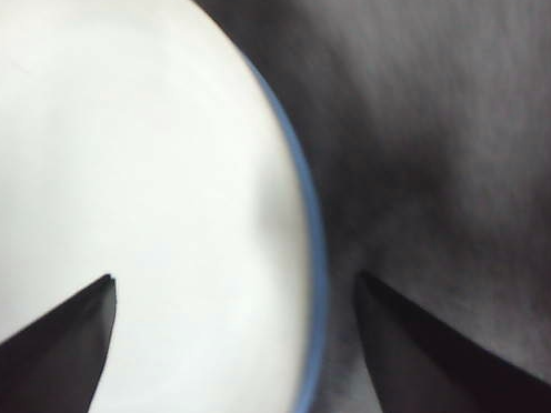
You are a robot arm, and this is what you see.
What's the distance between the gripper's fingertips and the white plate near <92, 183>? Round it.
10 centimeters
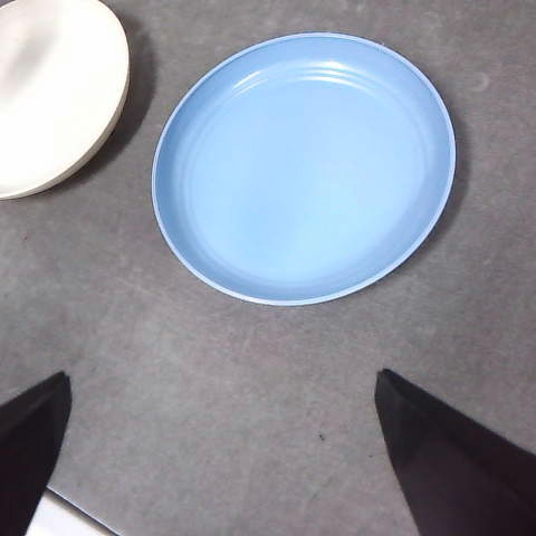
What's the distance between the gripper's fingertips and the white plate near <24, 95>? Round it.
41 centimeters
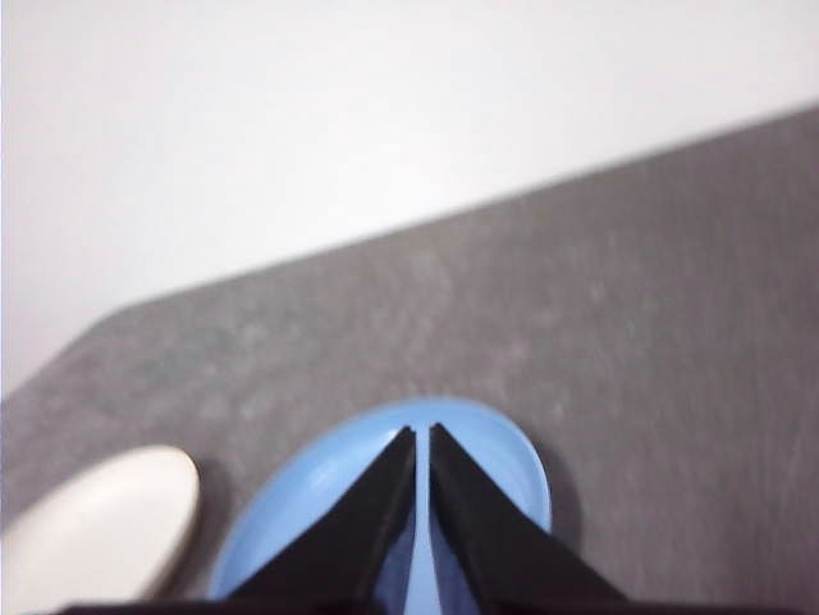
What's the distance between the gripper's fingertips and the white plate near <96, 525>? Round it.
45 centimeters
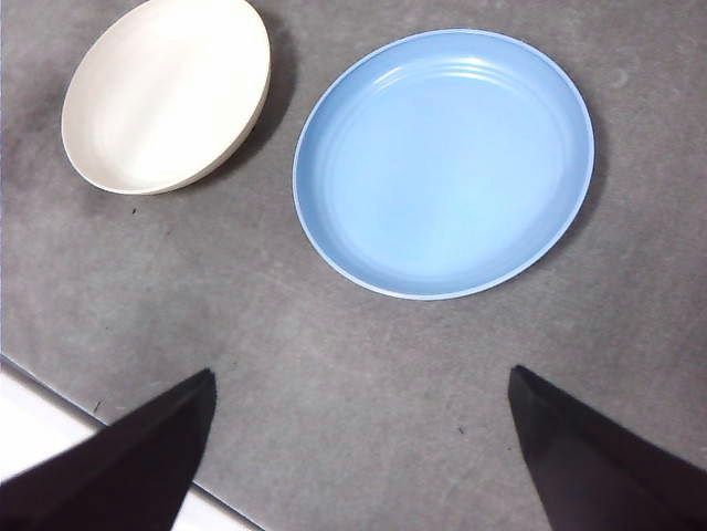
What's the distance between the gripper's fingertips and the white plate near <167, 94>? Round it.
41 centimeters
